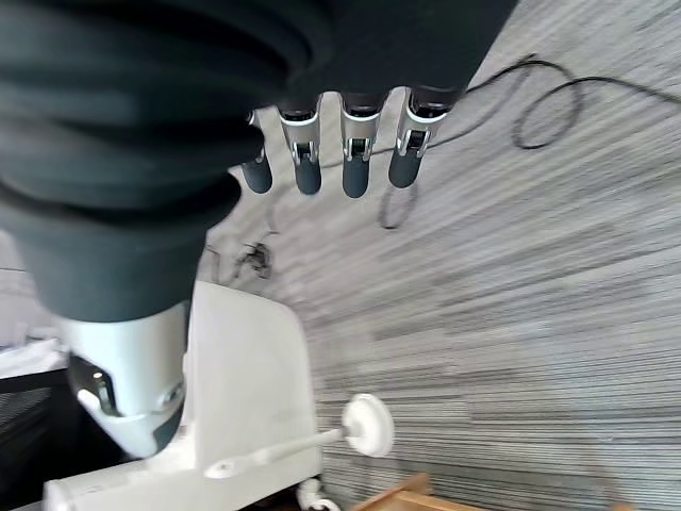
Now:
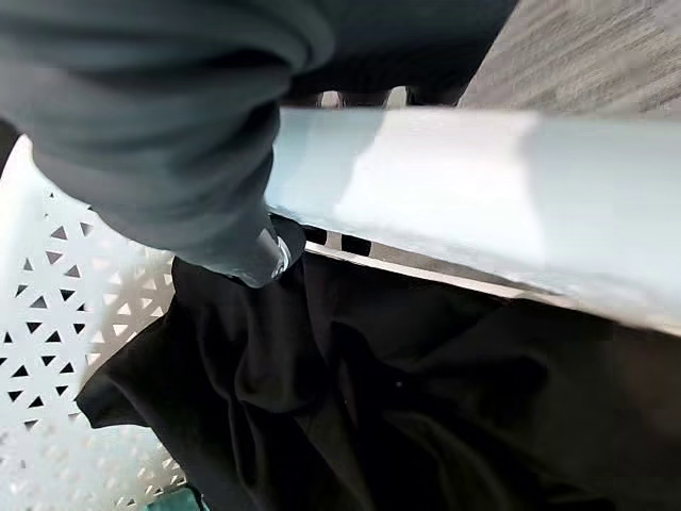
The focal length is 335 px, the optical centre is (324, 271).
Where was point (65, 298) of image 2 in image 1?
out of view
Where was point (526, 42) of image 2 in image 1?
[603, 160]
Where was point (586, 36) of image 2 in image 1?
[674, 167]
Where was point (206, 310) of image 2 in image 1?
out of view
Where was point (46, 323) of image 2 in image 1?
out of view
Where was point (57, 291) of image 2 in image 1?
out of view
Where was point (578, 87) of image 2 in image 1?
[659, 221]
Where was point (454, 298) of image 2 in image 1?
out of view
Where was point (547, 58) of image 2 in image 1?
[626, 182]
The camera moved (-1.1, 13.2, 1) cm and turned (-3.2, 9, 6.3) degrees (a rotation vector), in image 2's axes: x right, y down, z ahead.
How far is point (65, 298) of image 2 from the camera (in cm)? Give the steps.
Match in image 1: out of view, so can't triangulate
Depth ~ 14.9 cm
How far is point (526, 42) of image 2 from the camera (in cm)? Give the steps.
Match in image 1: (603, 160)
Lens distortion: small
With the camera's turn undone = (603, 160) rotated by (3.2, -9, -6.3) degrees = (515, 127)
Shift in y = 127 - 42 = 85 px
Pixels from centre = 127 - 271 = -144 px
Depth = (focal length * move down - pixels from centre * move ahead) / shift = (335 * 13.2 - (-144) * 1) / 85 = (4422 - (-144)) / 85 = 4566 / 85 = 53.7 cm
